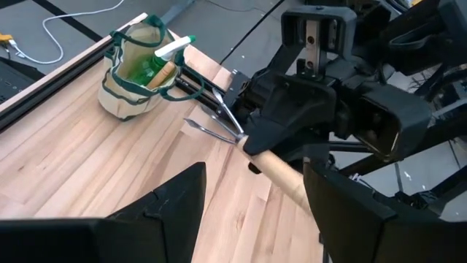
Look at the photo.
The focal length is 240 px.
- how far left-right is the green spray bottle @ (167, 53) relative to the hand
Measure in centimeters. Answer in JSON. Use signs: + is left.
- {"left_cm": 14.9}
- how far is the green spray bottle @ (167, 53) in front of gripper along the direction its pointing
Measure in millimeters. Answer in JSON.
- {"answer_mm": 405}
